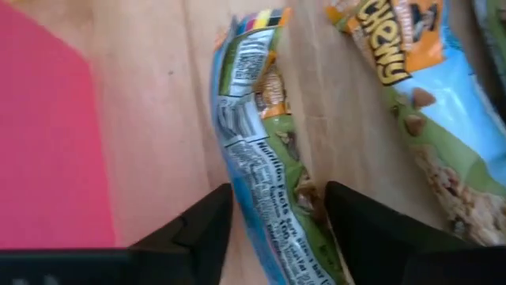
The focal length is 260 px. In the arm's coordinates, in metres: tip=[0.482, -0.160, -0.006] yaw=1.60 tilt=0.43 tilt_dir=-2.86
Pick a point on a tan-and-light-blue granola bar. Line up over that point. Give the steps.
Tan-and-light-blue granola bar: at (261, 142)
Where the gripper would land: (278, 189)
Error right in the picture ≈ -0.004 m
Error up in the picture ≈ 0.018 m
Picture right, in the arm's axes = (cos(yaw), sin(yaw)) = (cos(1.60), sin(1.60)) = (-0.029, 1.000)
Picture up, in the arm's axes = (-sin(yaw), cos(yaw)) = (-1.000, -0.029)
Move = error right · picture right + error up · picture up = -0.004 · (-0.029, 1.000) + 0.018 · (-1.000, -0.029) = (-0.018, -0.005) m
Goal = tip + move = (0.482, -0.160) + (-0.018, -0.005) = (0.464, -0.165) m
Distance to move = √((-0.018)² + (-0.005)²) = 0.019 m
Lined up to begin with (within 0.02 m)? 0.019 < 0.02, so yes
